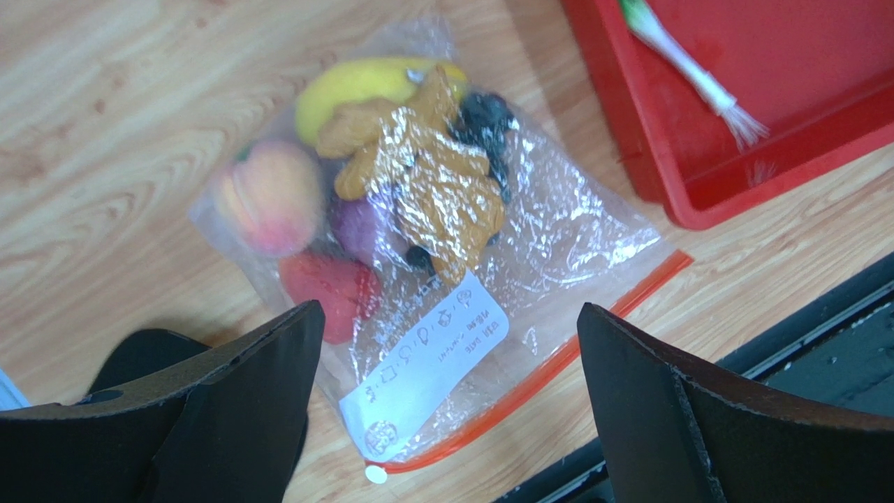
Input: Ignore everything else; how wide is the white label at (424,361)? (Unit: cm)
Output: It measures about 4.9 cm.
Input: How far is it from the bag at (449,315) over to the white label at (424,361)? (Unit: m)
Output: I'd say 0.034 m.
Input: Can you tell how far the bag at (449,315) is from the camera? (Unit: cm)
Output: Somewhere near 29.7 cm.
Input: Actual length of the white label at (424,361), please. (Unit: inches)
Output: About 5.1 in, I think.
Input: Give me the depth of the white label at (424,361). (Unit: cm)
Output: Approximately 29.8 cm.
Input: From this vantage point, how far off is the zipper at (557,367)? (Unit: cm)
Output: Roughly 29.2 cm.
